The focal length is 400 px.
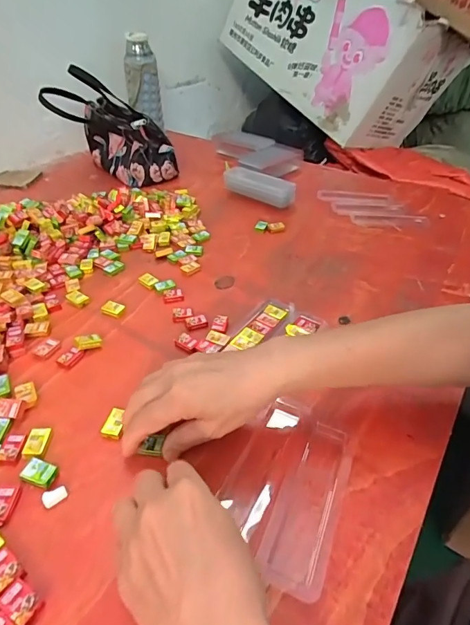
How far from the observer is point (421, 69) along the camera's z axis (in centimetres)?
83.3

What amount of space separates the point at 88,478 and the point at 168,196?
49.3 cm

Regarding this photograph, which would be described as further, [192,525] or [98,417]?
[98,417]

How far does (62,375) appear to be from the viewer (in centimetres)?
42.2

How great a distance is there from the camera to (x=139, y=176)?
755 millimetres

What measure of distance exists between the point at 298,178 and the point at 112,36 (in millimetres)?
616

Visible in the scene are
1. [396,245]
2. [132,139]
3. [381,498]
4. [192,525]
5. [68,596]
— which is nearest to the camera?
[192,525]

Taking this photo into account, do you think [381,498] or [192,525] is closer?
[192,525]

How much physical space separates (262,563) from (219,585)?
0.085 metres

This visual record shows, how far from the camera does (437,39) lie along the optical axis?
30.40 inches

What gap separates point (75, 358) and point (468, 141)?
49.85 inches

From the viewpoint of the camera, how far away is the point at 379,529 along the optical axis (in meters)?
0.309

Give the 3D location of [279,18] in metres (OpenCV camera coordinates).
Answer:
(0.107, -0.704, 0.916)

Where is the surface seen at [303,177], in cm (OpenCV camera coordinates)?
(13.9, -27.6, 79.6)

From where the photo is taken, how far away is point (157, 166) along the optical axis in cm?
75.5

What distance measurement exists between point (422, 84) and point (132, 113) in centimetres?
66.0

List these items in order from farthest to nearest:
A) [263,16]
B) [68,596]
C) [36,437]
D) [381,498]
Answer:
[263,16], [36,437], [381,498], [68,596]

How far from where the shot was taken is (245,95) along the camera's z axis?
1205 millimetres

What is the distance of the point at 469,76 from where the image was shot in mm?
1022

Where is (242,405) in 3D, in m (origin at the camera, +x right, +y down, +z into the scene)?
(0.006, 0.070, 0.312)

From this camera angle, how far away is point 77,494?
1.089 feet

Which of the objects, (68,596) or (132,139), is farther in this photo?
(132,139)

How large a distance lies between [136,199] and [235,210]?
6.78 inches
